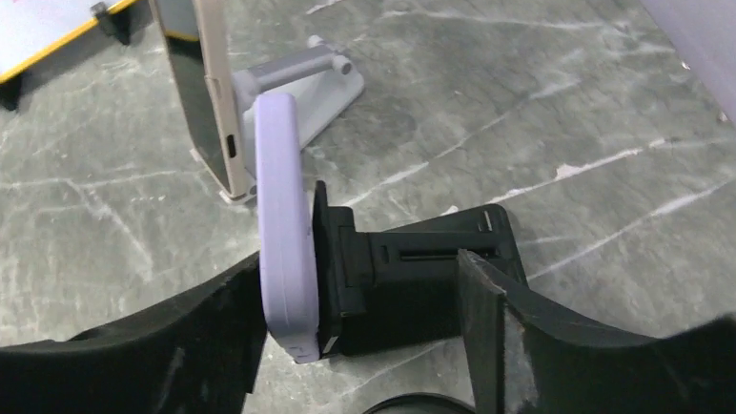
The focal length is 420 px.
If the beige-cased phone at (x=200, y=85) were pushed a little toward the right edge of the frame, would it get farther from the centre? No
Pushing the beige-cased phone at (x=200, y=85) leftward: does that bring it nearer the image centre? No
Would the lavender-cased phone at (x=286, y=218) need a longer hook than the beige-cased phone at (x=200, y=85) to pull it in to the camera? No
